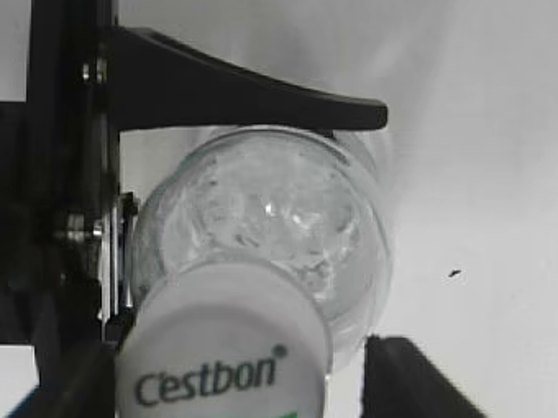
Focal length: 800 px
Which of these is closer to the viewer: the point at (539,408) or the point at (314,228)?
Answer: the point at (314,228)
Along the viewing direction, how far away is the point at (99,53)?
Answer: 0.201 m
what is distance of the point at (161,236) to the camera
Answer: 0.178 m
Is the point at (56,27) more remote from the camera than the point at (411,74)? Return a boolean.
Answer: false
